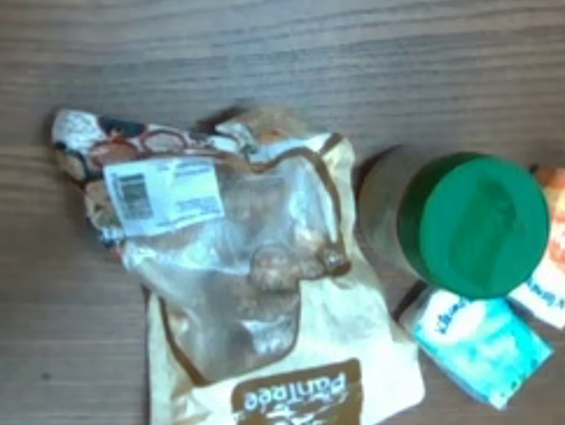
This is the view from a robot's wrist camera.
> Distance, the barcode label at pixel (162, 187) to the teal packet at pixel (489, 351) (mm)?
199 millimetres
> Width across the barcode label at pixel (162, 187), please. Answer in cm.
4.7 centimetres
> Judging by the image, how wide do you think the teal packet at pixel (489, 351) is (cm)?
4.9 centimetres
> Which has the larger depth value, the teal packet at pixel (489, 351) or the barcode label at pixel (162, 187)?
The teal packet
